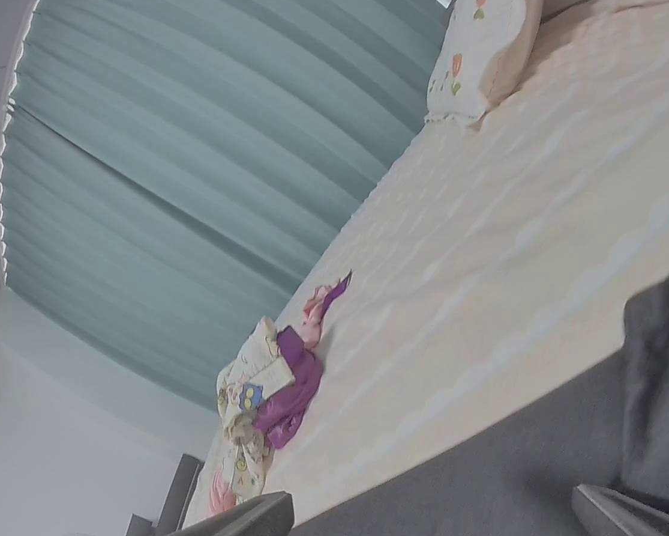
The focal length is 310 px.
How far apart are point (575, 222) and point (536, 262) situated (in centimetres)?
3.6

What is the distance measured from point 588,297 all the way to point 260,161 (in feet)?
5.472

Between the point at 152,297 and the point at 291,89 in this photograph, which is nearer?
the point at 291,89

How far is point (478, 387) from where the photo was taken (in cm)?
15.1

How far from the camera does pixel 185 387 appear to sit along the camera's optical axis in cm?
252.2

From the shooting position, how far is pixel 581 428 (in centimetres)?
7.7

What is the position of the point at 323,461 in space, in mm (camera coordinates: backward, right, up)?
(-268, -19, -184)

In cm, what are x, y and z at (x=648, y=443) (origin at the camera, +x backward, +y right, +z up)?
(-5.1, 9.2, -4.9)

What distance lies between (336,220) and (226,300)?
86.0 cm

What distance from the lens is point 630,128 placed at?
5.92 inches

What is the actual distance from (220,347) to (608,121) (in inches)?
91.28

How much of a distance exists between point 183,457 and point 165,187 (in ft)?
6.895

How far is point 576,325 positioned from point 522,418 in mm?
53

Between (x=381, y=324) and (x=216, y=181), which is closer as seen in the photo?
(x=381, y=324)

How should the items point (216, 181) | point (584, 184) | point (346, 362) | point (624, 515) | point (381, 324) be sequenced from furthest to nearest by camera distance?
point (216, 181) > point (346, 362) > point (381, 324) > point (584, 184) > point (624, 515)

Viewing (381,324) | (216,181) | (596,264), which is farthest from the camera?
(216,181)

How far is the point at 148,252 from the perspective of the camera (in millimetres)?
1913

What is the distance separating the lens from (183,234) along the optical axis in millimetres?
1815

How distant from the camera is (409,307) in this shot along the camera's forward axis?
0.965 feet

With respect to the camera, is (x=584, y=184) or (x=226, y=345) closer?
(x=584, y=184)

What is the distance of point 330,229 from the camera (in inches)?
67.35

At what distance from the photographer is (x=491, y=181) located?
299 mm

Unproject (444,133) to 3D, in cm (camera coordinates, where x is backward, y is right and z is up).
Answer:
(-65.4, 22.6, 30.6)
